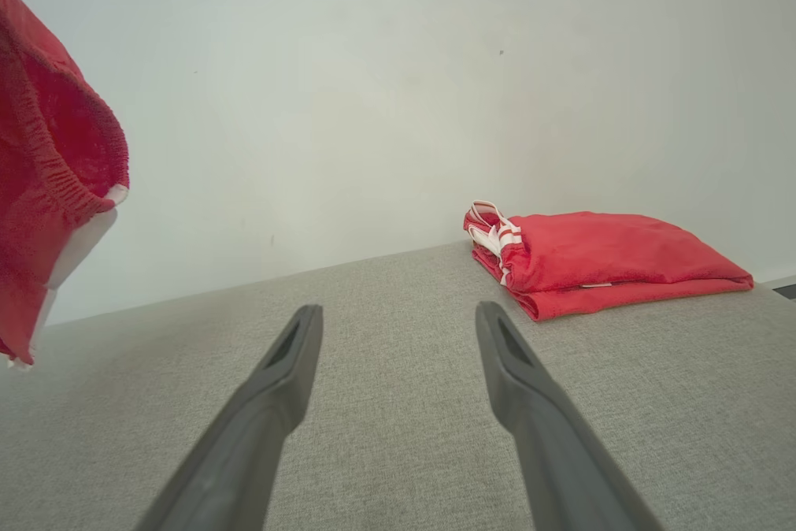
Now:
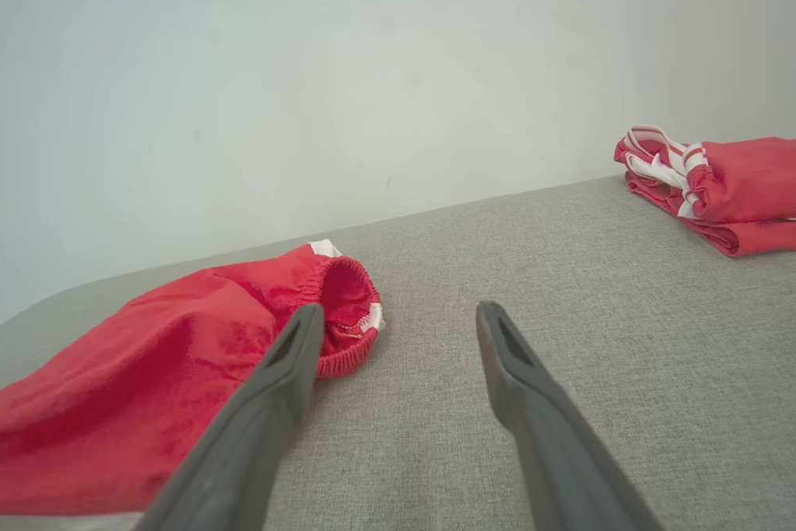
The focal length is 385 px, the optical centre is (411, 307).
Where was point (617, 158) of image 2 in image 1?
[465, 228]
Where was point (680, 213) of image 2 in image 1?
[502, 282]
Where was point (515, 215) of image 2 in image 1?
[375, 280]
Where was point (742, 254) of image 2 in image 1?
[543, 319]
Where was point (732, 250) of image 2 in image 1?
[536, 315]
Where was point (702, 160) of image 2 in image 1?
[513, 238]
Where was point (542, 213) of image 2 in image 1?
[397, 279]
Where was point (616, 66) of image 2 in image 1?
[470, 144]
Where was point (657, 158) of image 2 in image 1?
[493, 229]
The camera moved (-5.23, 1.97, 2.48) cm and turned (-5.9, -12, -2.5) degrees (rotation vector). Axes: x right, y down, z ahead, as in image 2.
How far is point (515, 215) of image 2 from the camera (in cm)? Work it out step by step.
Same point in image 1: (375, 280)
Lens distortion: small
With the camera's turn undone = (375, 280) rotated by (5.9, 12, 2.5) degrees = (458, 240)
Parallax in x = 458 - 515 = -57 px
Pixels from centre = 458 - 411 = 47 px
Depth = (focal length × move right - pixels from centre × move ahead) / parallax = (385 × (-5.23) - 47 × 2.48) / (-57) = (-2013.55 - 116.56) / (-57) = -2130.11 / (-57) = 37.4 cm
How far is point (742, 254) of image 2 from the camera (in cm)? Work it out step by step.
Same point in image 1: (543, 319)
Lens distortion: too large to triangulate
Depth ≈ 23.4 cm
